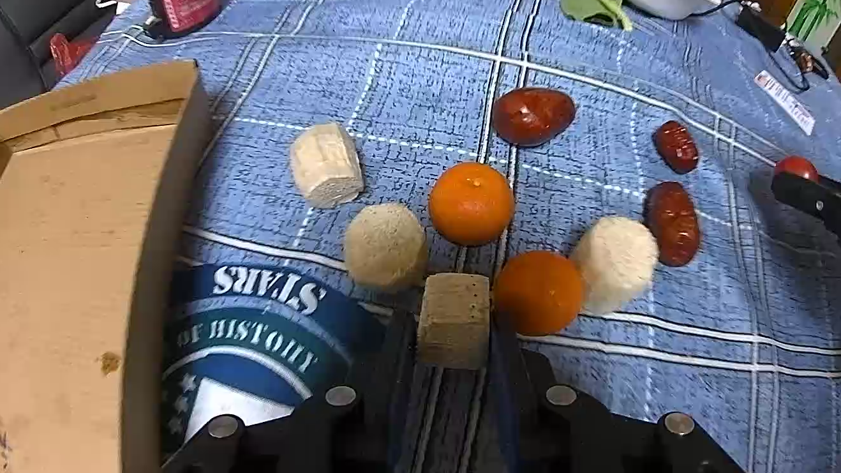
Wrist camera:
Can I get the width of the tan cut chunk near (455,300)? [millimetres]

19

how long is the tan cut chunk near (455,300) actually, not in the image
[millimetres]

29

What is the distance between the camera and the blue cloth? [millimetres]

241

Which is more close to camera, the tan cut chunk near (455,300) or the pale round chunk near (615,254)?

tan cut chunk

